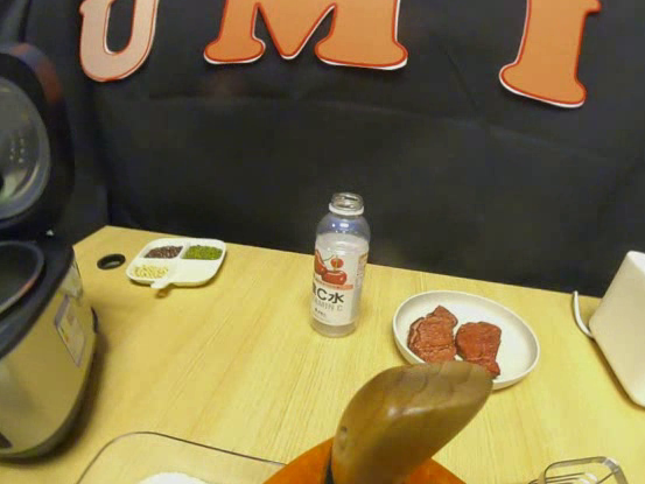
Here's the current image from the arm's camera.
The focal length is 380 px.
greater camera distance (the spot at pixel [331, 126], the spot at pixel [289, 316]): spot at pixel [331, 126]
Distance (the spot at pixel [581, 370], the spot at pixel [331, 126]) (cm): 59
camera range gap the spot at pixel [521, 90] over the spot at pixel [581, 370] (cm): 13
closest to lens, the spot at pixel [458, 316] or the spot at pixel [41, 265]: spot at pixel [41, 265]
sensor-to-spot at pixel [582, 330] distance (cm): 48
